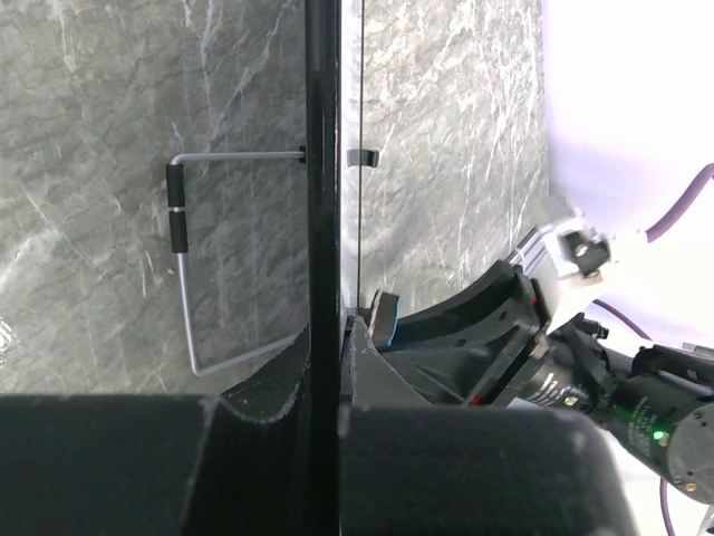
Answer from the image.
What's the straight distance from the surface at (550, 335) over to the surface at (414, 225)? 212 mm
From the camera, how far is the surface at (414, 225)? 470 mm
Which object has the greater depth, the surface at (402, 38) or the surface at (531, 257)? the surface at (531, 257)
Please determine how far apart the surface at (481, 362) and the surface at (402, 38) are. 301 mm
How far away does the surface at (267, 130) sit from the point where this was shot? 319 mm
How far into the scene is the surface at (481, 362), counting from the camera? 283 mm
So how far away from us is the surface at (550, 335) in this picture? 292 mm
